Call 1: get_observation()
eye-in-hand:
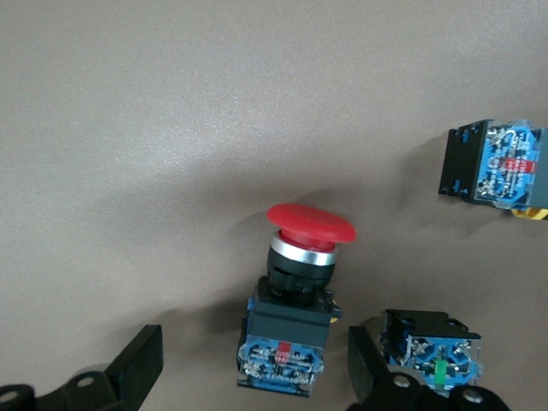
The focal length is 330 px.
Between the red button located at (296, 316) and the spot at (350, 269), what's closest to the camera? The red button located at (296, 316) is the nearer one.
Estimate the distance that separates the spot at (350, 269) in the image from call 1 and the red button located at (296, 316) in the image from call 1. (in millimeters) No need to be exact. That's roughly 44mm.
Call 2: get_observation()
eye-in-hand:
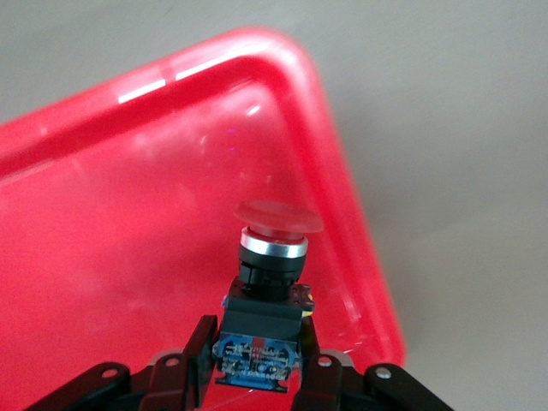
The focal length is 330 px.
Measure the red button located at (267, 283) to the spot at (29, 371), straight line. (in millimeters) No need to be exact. Roughly 217mm in a straight line.
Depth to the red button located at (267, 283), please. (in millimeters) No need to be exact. Estimated at 139mm.
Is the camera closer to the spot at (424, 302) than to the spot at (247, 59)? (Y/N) N
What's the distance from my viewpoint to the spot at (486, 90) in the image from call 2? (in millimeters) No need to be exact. I'd say 222mm.
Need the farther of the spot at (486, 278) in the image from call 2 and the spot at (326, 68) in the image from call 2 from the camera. The spot at (486, 278) in the image from call 2 lies farther out.
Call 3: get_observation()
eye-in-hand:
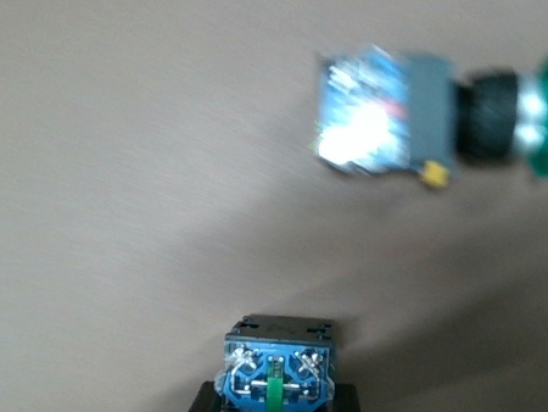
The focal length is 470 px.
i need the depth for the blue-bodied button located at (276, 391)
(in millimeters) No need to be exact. I'd say 141mm.
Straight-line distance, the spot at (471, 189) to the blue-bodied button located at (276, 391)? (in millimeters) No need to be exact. About 99mm.
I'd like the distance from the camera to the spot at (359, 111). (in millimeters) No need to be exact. I'd say 143mm.
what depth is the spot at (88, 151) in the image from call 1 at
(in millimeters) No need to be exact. About 152mm.
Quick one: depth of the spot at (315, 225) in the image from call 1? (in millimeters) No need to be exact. Looks like 133mm.
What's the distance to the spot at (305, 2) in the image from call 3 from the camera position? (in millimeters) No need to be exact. That's 173mm.
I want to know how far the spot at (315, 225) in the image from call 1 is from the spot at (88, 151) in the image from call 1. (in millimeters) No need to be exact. Estimated: 109mm.
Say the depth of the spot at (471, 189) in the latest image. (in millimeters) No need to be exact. Somewhere near 168mm.
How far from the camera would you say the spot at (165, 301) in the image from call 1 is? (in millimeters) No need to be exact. Approximately 163mm.
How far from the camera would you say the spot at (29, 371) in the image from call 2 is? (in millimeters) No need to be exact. Close to 237mm.
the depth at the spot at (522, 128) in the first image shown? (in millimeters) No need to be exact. 135mm.
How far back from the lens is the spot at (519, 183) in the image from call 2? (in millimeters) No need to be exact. Its depth is about 244mm.
